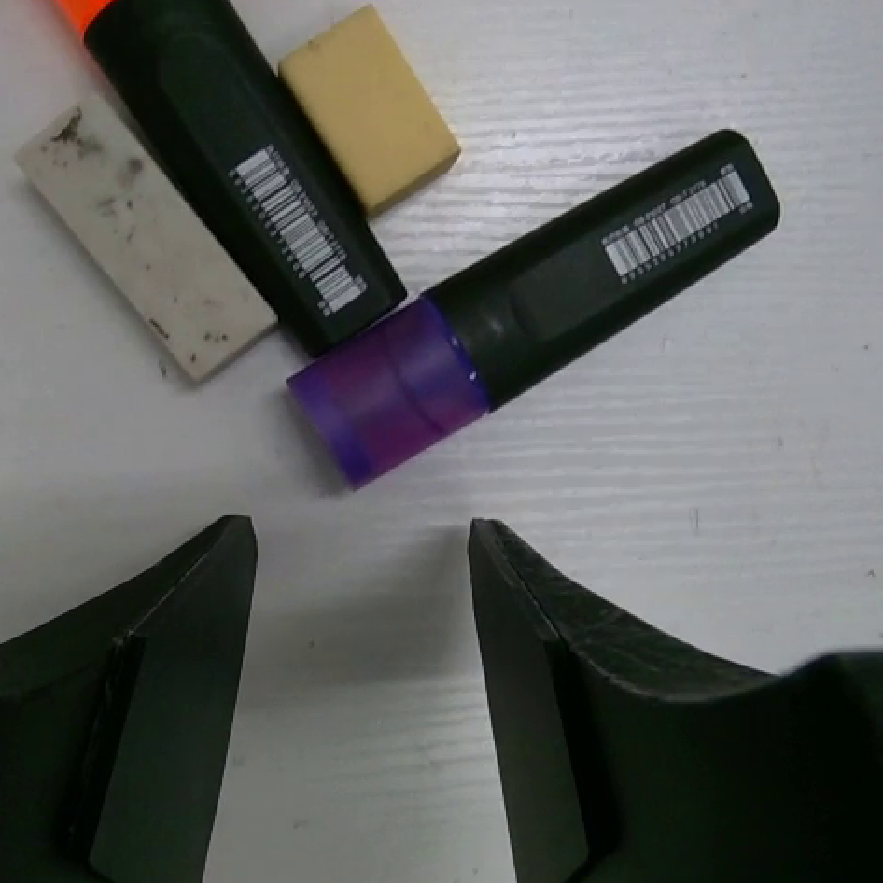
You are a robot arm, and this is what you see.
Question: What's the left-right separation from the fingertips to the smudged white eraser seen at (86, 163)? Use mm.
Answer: Left: 50mm.

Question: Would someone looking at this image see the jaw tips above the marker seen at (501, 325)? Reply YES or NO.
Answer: NO.

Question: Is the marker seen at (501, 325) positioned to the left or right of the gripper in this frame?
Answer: Right.

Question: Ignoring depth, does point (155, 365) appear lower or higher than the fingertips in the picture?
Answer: Higher.

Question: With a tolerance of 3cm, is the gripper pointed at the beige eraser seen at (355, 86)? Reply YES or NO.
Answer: NO.

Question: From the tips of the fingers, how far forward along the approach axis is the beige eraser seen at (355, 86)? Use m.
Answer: 0.058m.

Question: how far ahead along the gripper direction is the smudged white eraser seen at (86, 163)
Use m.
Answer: 0.045m.

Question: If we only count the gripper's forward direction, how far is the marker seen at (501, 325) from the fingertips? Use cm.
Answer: 2.5cm.

